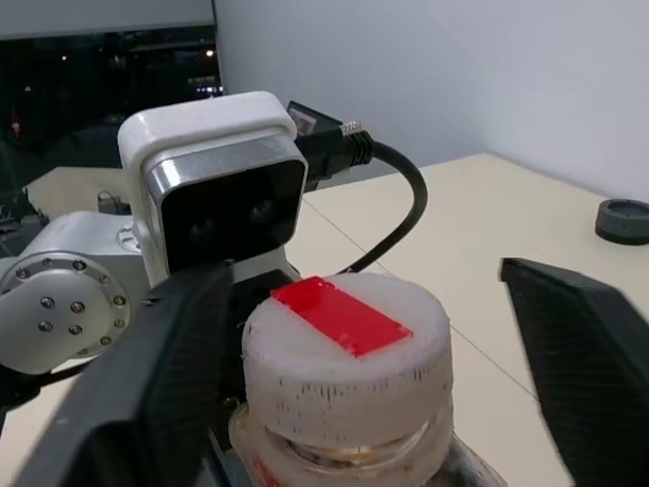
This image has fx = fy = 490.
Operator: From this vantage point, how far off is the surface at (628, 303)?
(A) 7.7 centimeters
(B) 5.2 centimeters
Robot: A
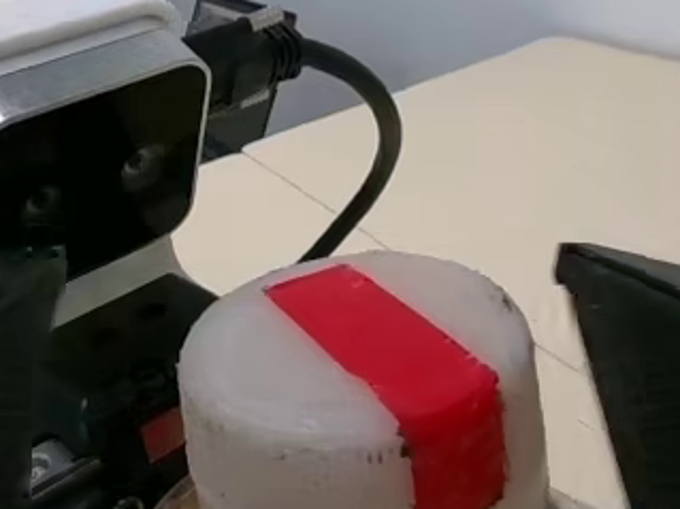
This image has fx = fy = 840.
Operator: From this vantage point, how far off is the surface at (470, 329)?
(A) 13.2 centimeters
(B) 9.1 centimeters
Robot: B
